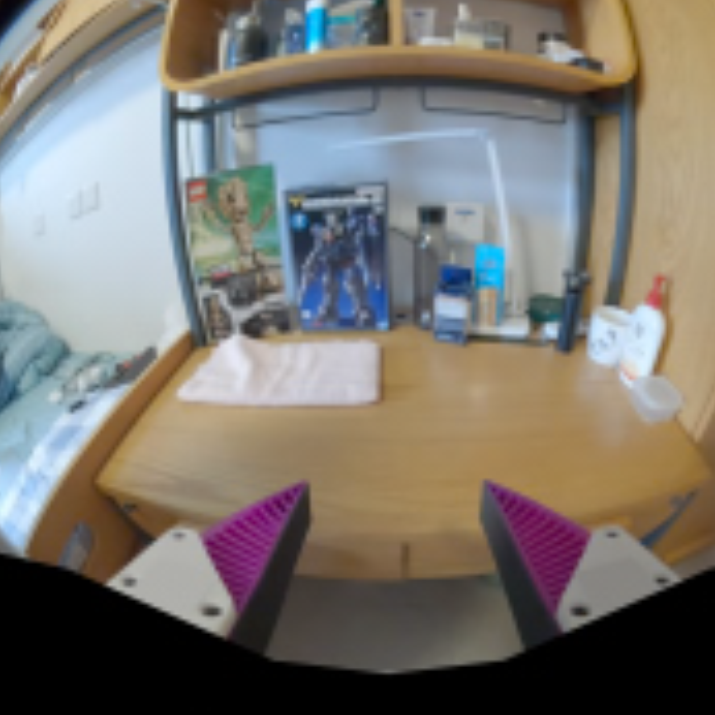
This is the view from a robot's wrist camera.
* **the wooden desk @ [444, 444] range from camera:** 18.3 in
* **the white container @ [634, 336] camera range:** 19.1 in
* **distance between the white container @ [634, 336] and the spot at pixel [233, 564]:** 25.6 in
